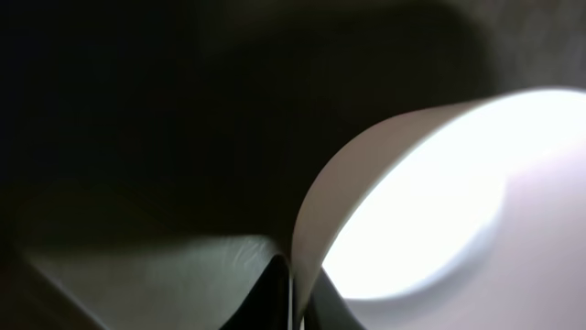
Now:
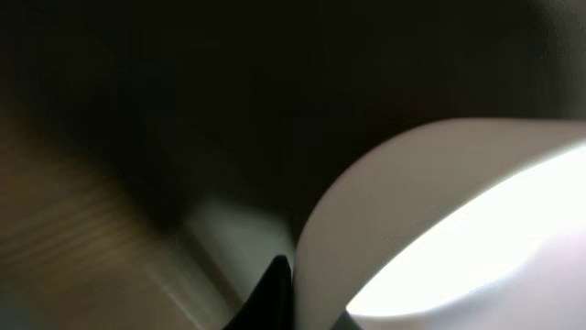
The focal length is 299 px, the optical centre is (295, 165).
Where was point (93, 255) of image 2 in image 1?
out of view
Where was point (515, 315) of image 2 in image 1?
out of view
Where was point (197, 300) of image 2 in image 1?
out of view
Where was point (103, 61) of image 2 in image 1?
out of view
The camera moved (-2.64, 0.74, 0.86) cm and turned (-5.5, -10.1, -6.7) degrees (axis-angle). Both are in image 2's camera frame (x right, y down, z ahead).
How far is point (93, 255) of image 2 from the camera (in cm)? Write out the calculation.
Match in image 1: out of view, so can't triangulate
Depth ≈ 11.1 cm
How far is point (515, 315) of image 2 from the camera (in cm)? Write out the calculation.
Match in image 1: out of view, so can't triangulate
Depth ≈ 11.4 cm
